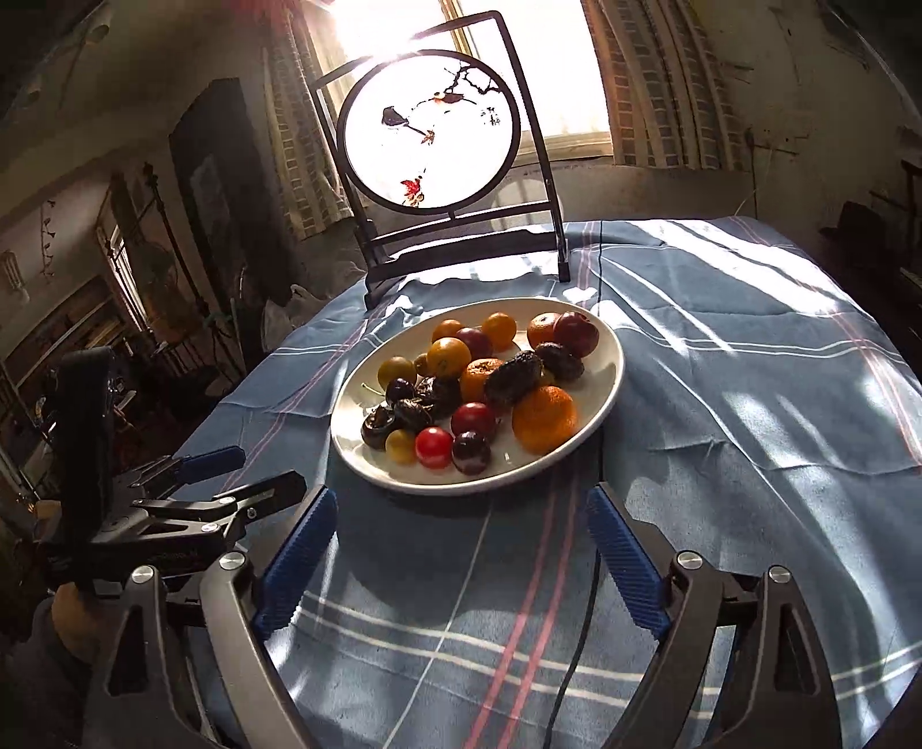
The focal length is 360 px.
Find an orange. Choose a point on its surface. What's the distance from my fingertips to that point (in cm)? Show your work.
Where the fingertips would meet: at (466, 490), depth: about 12.9 cm
Orange: at (545, 414), depth: about 22.5 cm
Forward = object depth - fingertip depth = 22.5 - 12.9 = 9.6 cm
Right of the fingertips: about 5.2 cm
Down from the fingertips: about -2.2 cm
Straight-line distance = sqrt(forward^2 + right^2 + down^2) = sqrt(9.6^2 + 5.2^2 + (-2.2)^2) = 11.1 cm
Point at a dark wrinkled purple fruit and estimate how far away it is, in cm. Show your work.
Pixel: (472, 448)
Edges: (452, 453), (490, 453)
Apparent span = 490 - 452 = 38 px
Physical span: about 2.5 cm
Distance = focal length * physical span / apparent span = 360 * 2.5 / 38 = 23.7 cm
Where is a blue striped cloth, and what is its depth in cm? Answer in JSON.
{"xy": [763, 430], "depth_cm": 19.2}
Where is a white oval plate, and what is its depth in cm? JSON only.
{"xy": [593, 393], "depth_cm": 25.6}
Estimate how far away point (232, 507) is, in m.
0.13
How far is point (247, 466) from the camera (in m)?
0.33
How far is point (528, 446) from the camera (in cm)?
23.4
